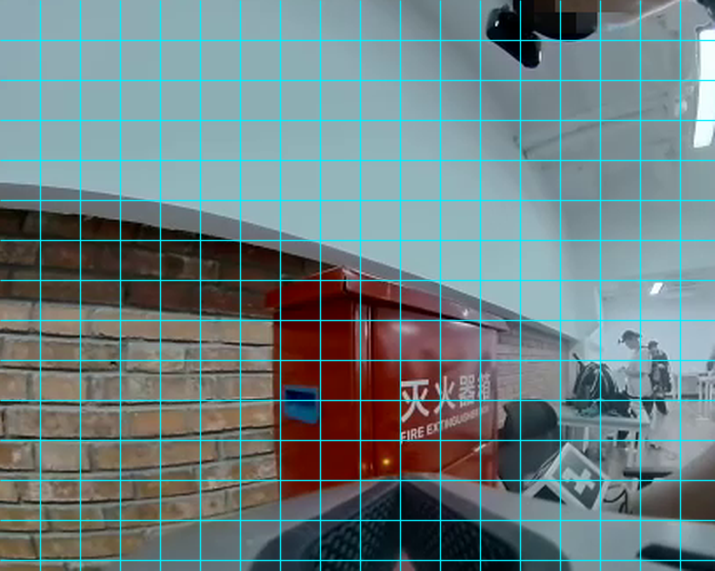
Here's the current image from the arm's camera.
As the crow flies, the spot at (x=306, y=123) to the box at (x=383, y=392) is 590mm.
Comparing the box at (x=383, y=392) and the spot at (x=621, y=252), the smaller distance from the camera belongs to the box at (x=383, y=392).
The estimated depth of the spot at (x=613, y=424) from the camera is 1162mm.
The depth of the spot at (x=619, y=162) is 1810mm.
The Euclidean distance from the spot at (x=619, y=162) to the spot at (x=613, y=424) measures 2394mm.
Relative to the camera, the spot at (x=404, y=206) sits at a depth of 735mm.
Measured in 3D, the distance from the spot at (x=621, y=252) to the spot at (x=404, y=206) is 3214mm.
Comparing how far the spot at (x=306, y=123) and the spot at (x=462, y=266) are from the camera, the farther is the spot at (x=462, y=266).
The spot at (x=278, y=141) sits 524mm from the camera.
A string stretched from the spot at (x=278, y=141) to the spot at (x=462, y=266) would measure 658mm.
